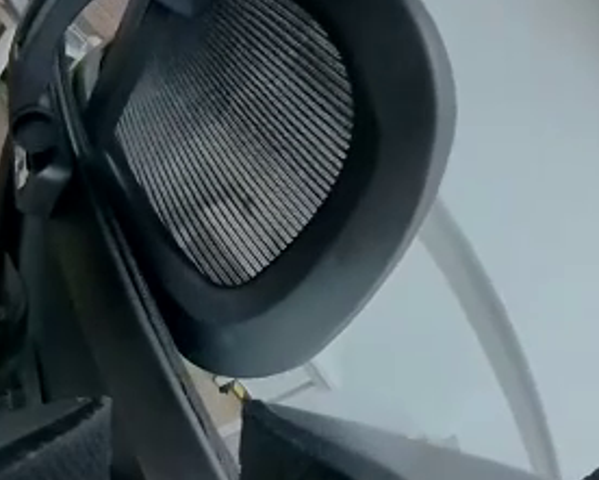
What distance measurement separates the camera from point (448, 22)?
1310 mm

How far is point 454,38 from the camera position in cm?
132.5

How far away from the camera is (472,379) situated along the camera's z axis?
178.1 cm

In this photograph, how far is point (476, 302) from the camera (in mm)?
1674

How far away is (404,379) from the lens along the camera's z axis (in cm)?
179.3

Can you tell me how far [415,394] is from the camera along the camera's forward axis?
1.82 m

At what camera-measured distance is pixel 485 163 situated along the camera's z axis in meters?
1.44

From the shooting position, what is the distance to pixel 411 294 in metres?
1.67
